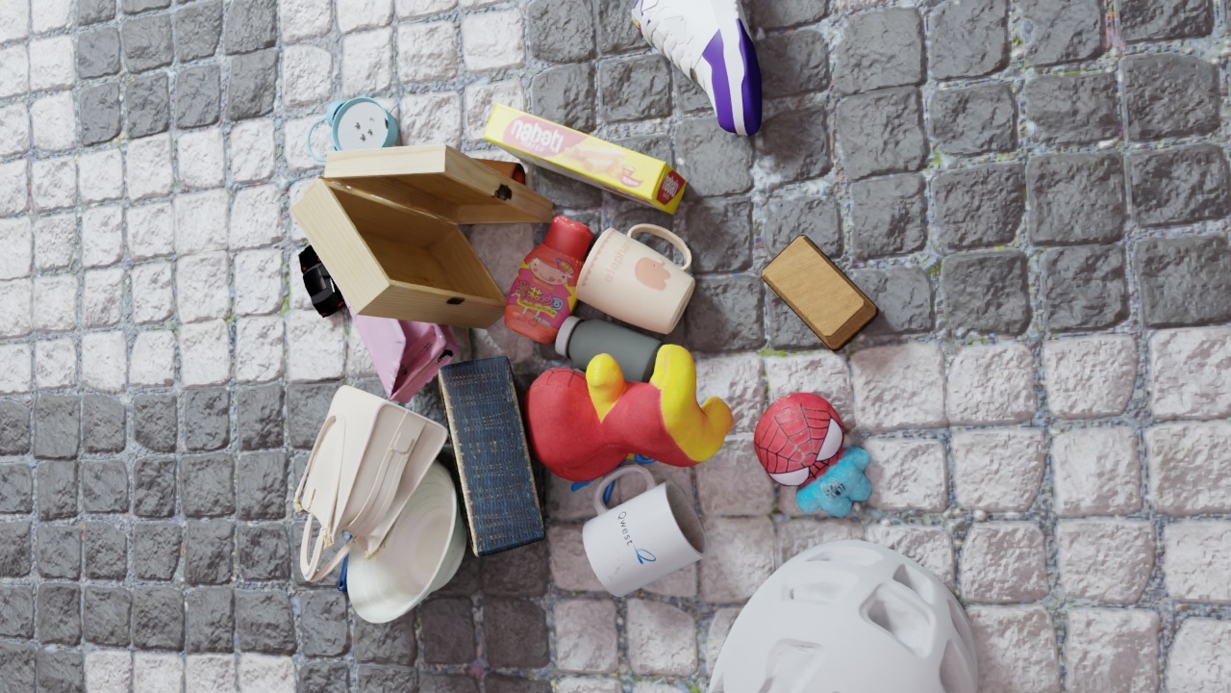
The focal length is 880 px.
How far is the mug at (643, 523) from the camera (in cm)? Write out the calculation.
Endpoints: (612, 472), (663, 578)
True span ≈ 11.9 cm
Apparent span = √((663 − 612)² + (578 − 472)²) = 118 px
Distance = focal length × true span / apparent span = 880 × 11.9 / 118 = 88.7 cm
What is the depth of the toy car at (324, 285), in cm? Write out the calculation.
Endpoints: (300, 251), (334, 313)
True span ≈ 8.4 cm
Apparent span = √((334 − 300)² + (313 − 251)²) = 71 px
Distance = focal length × true span / apparent span = 880 × 8.4 / 71 = 104.1 cm
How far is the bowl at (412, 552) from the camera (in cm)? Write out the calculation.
Endpoints: (458, 499), (354, 610)
True span ≈ 16.1 cm
Apparent span = √((458 − 354)² + (610 − 499)²) = 152 px
Distance = focal length × true span / apparent span = 880 × 16.1 / 152 = 93.2 cm
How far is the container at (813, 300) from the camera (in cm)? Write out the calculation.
Endpoints: (778, 253), (857, 334)
True span ≈ 11.0 cm
Apparent span = √((857 − 778)² + (334 − 253)²) = 113 px
Distance = focal length × true span / apparent span = 880 × 11.0 / 113 = 85.7 cm
